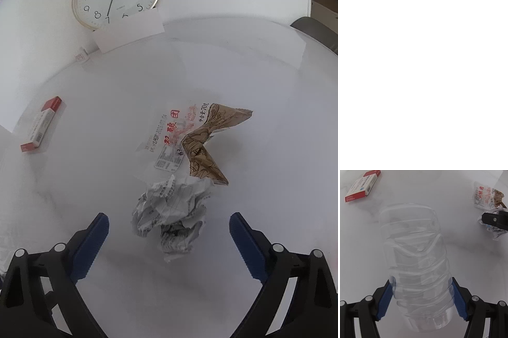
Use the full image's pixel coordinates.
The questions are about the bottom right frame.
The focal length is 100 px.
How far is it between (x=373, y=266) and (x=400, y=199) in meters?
0.160

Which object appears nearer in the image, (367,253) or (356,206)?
(367,253)

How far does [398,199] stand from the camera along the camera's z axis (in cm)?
20.5

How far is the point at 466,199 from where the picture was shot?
205mm

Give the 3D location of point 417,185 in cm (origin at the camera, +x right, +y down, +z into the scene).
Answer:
(-1.5, -17.8, 21.6)

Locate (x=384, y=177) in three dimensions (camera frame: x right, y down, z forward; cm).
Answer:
(-12.6, -24.6, 23.2)

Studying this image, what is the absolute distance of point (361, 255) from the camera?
0.177 m

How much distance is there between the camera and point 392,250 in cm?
12.7

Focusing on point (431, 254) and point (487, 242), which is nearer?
point (431, 254)

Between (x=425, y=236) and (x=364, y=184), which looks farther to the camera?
(x=364, y=184)

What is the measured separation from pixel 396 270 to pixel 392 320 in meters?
0.108

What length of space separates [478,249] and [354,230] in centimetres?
27.5

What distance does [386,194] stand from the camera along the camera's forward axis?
0.692ft

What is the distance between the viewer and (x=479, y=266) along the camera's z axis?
0.170m

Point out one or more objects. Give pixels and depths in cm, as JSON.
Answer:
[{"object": "white worktop", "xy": [342, 246], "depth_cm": 18.2}, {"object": "red-and-white carton", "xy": [362, 186], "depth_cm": 19.9}]

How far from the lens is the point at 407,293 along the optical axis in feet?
0.410

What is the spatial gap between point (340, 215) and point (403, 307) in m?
0.302

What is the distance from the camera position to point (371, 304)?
6.7cm
